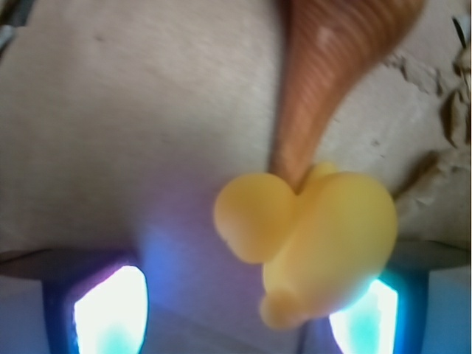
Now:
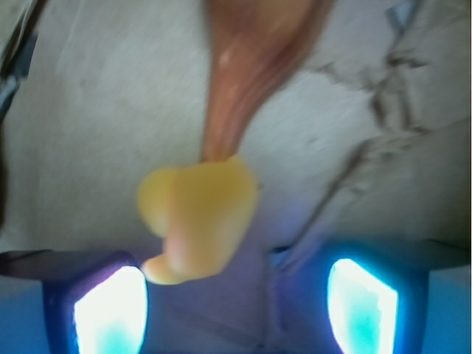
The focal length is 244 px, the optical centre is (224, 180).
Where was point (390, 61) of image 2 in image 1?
[459, 69]
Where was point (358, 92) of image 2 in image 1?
[427, 96]
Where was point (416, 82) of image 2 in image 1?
out of view
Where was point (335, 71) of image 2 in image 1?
[406, 69]
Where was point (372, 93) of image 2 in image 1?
[440, 100]
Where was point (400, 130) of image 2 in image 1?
[464, 144]
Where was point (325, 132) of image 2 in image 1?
[390, 136]
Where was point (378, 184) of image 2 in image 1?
[435, 200]
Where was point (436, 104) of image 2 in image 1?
out of view
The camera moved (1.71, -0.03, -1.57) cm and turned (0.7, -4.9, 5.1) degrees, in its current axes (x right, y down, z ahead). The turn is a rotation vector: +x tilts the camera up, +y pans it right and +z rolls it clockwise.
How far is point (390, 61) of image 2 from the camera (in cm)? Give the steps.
In image 1: (459, 69)
Lens distortion: too large to triangulate
Depth ≈ 7.0 cm
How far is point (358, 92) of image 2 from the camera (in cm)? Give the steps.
In image 1: (427, 96)
Lens distortion: too large to triangulate
Depth ≈ 7.2 cm
